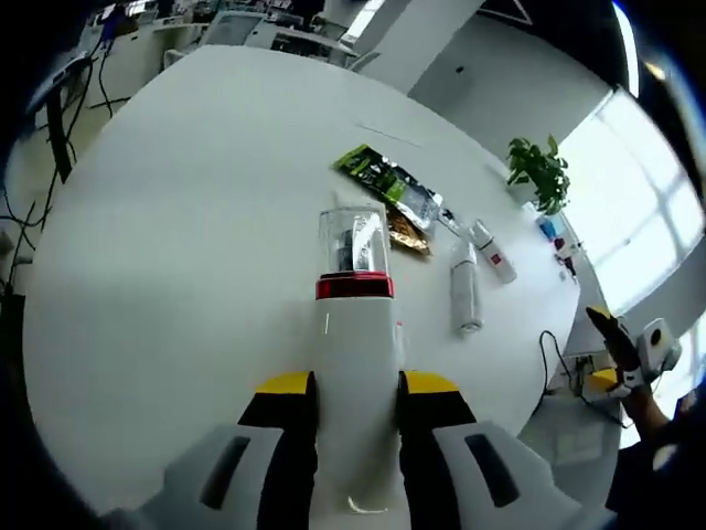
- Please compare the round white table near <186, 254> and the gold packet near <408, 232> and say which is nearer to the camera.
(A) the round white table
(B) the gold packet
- (A) the round white table
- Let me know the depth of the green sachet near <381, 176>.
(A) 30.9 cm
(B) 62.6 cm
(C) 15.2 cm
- (A) 30.9 cm
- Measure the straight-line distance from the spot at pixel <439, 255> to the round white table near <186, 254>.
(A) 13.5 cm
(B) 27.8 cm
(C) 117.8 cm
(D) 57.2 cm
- (B) 27.8 cm
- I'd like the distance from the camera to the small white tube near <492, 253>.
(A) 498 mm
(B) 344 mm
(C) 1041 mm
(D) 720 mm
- (B) 344 mm
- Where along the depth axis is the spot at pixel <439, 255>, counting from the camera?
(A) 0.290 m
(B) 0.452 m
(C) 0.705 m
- (A) 0.290 m
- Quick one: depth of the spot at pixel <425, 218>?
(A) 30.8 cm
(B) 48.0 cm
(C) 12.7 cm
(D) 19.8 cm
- (A) 30.8 cm
